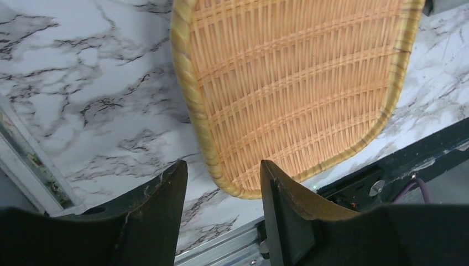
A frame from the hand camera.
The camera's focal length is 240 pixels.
Determine whether the gripper fingers lie to the left or right of the marble in image coordinates.
Answer:
Right
If the goal is to move the gripper toward the woven tray near (290, 66), is the correct sideways direction left or right?
Answer:
Right
Does a forward move of 7 in take the gripper's fingertips past the woven tray near (290, 66)? (yes/no)
Answer:
Yes
